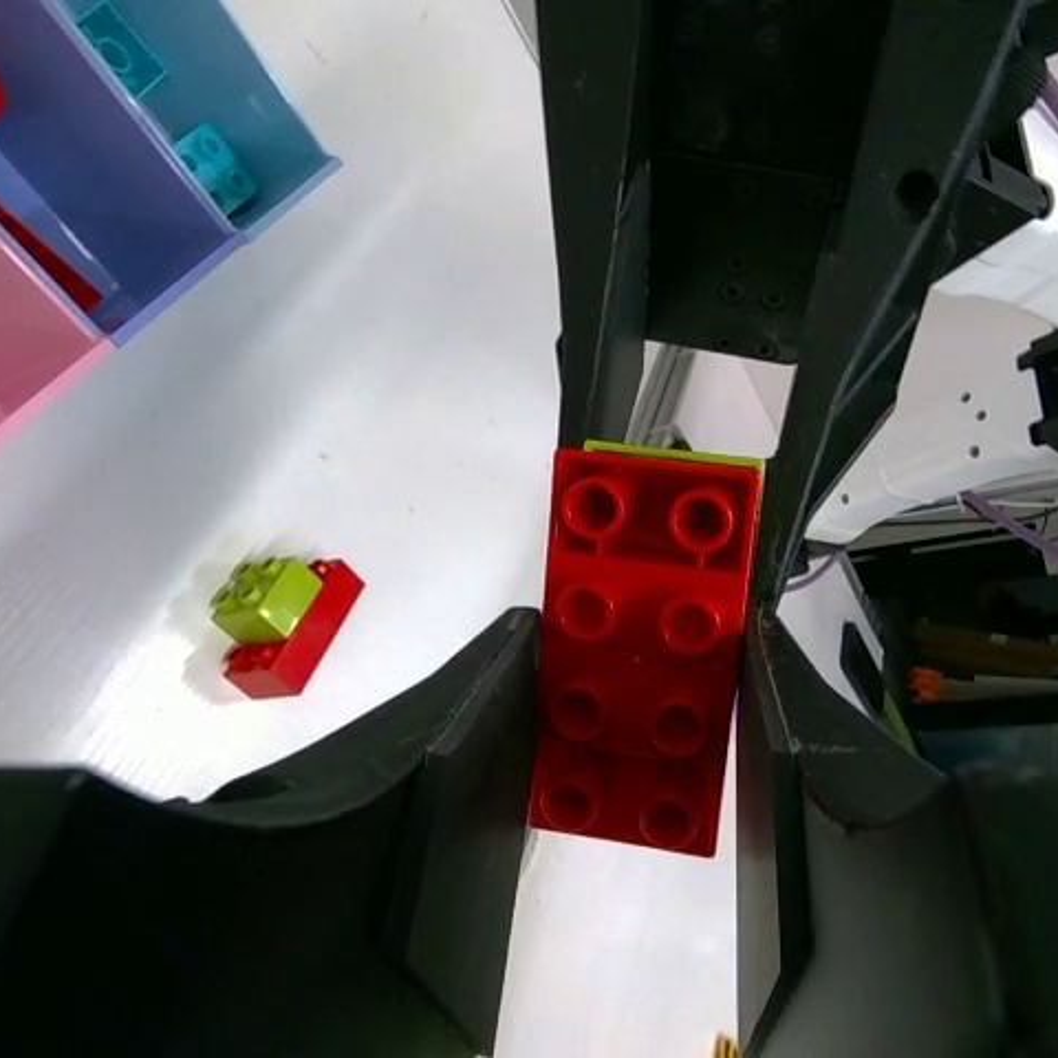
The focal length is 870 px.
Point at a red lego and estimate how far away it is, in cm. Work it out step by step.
Pixel: (272, 671)
Edges: (245, 693), (356, 576)
Size in the image = √((356 - 245)² + (693 - 576)²) = 161 px
True size ≈ 6.9 cm
Depth = focal length · true size / size in the image = 870 · 6.9 / 161 = 37.3 cm
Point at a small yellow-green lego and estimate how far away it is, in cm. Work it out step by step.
Pixel: (272, 594)
Edges: (234, 640), (297, 558)
Size in the image = √((297 - 234)² + (640 - 558)²) = 103 px
True size ≈ 4.4 cm
Depth = focal length · true size / size in the image = 870 · 4.4 / 103 = 37.2 cm
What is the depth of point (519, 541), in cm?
56.8
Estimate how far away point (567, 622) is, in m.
0.133
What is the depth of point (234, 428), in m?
0.396
